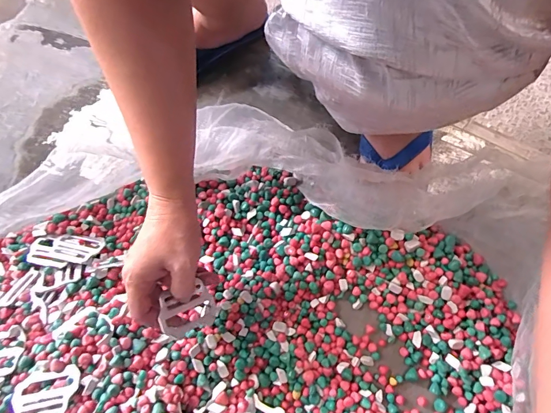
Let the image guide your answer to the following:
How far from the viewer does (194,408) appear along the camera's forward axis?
374mm

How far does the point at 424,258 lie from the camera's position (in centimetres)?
42.6

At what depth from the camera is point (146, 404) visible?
35.4 cm

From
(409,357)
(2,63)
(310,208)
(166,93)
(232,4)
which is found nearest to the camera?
(166,93)

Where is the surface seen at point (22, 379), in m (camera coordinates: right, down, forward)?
(-0.255, 0.176, 0.395)

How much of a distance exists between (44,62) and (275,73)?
1.227 feet

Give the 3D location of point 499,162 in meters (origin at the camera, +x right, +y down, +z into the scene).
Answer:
(0.260, -0.050, 0.415)

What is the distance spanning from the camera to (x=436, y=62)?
164 millimetres

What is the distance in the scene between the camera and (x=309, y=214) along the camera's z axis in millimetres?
463

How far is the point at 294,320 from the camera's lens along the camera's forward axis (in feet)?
1.381

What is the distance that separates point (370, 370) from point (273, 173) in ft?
0.863

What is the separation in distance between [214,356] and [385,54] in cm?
34.0

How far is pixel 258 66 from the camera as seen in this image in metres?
0.581

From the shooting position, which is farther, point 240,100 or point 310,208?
point 240,100

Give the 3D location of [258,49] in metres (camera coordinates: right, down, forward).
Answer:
(-0.025, -0.247, 0.591)

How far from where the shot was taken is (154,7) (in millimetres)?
281

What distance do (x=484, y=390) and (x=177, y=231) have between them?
1.173 ft

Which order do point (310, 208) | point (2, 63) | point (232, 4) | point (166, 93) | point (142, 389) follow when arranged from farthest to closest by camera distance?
point (2, 63), point (232, 4), point (310, 208), point (142, 389), point (166, 93)

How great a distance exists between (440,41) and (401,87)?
0.029 m

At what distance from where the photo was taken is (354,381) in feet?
1.297

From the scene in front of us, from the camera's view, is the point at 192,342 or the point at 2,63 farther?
the point at 2,63

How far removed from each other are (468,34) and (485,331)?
35.1cm

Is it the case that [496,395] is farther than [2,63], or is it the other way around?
[2,63]
